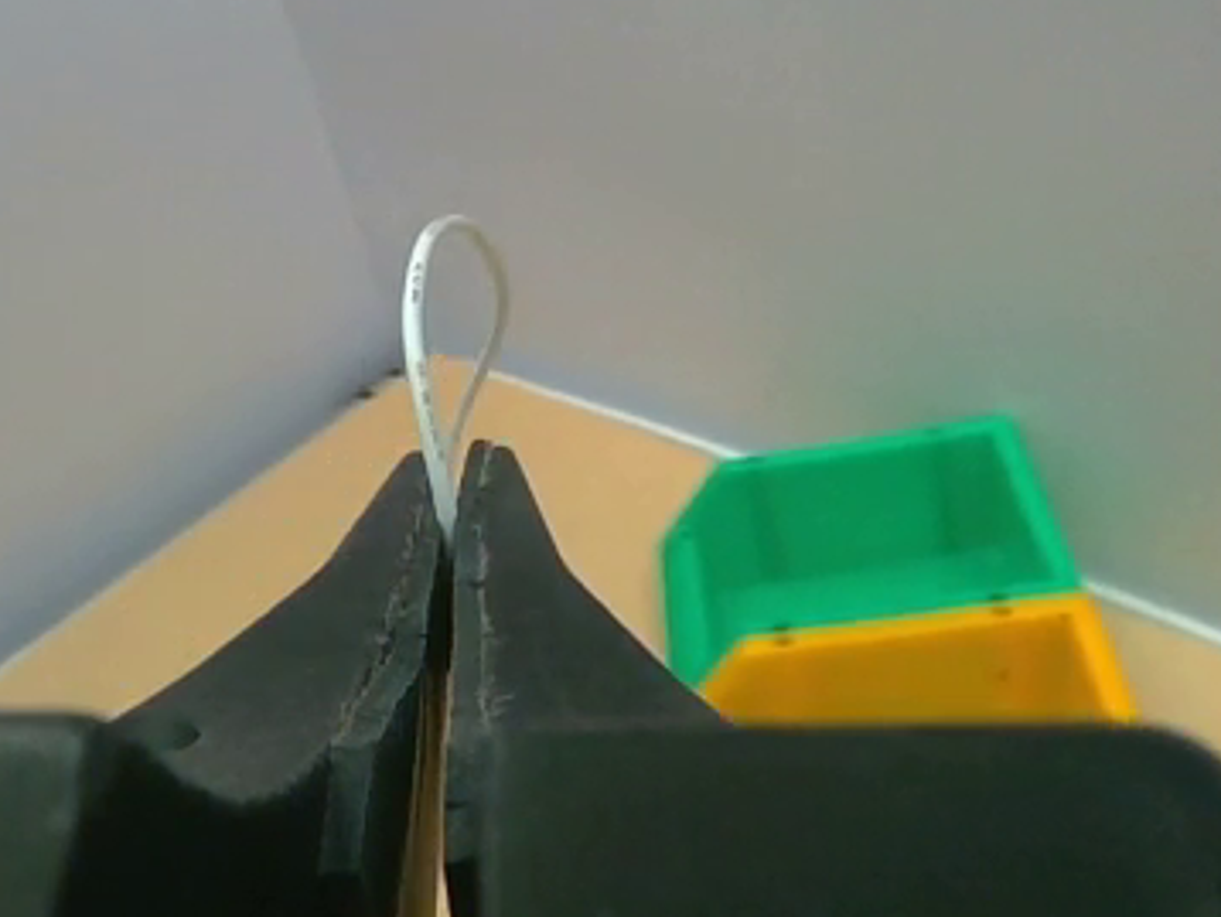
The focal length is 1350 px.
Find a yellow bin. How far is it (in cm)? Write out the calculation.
Position in the image: (1014, 659)
Endpoints: (721, 663), (1113, 659)
Span in the image = √((1113 - 721)² + (663 - 659)²) = 392 px
Real span ≈ 15.0 cm
Distance = focal length · real span / span in the image = 1350 · 15.0 / 392 = 51.7 cm
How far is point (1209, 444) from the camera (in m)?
0.562
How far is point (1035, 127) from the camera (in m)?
0.544
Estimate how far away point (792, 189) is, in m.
0.655
